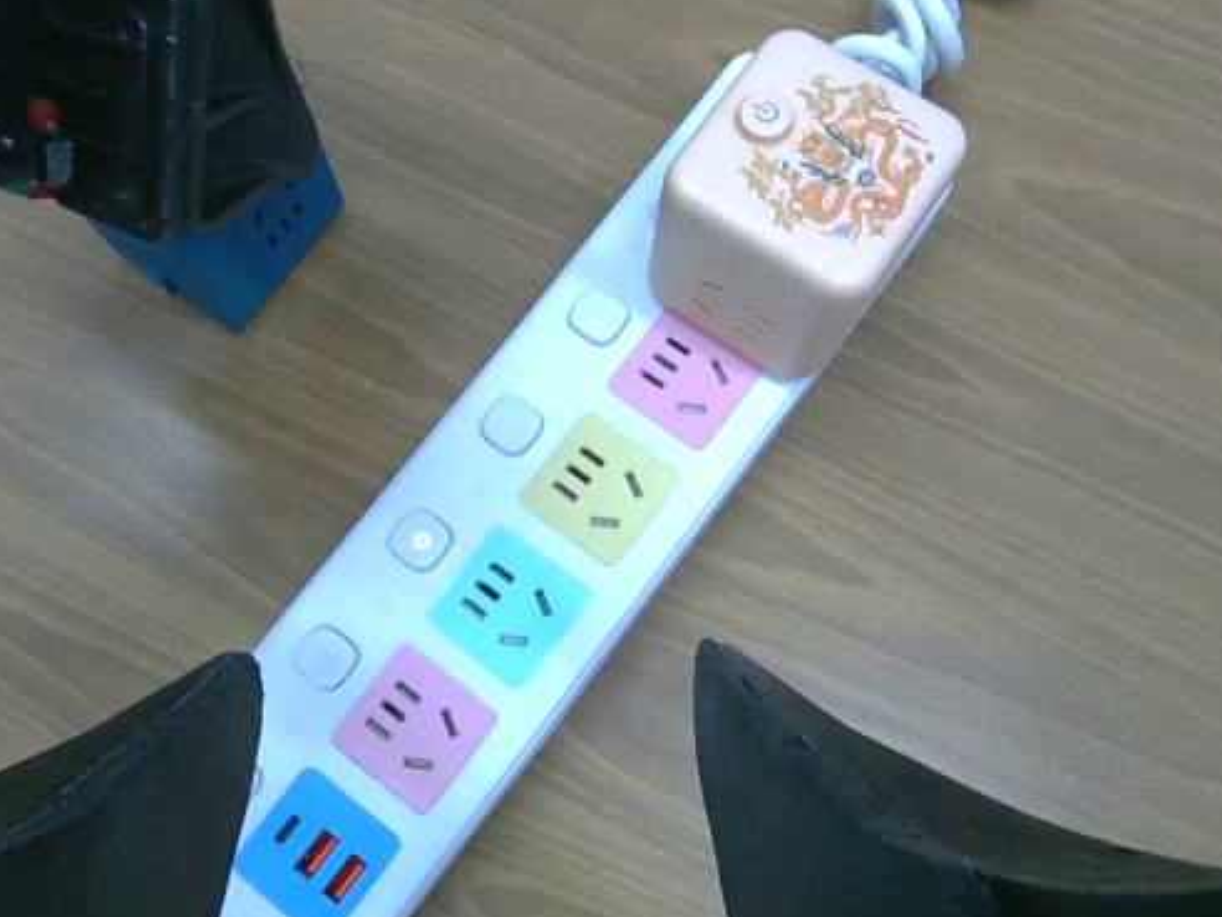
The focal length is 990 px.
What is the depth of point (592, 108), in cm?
33.6
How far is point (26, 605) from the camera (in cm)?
31.0
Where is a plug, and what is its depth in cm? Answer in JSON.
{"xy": [810, 182], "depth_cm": 22.8}
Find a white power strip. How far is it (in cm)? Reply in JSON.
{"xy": [473, 600], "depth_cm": 27.2}
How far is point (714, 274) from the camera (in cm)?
24.9
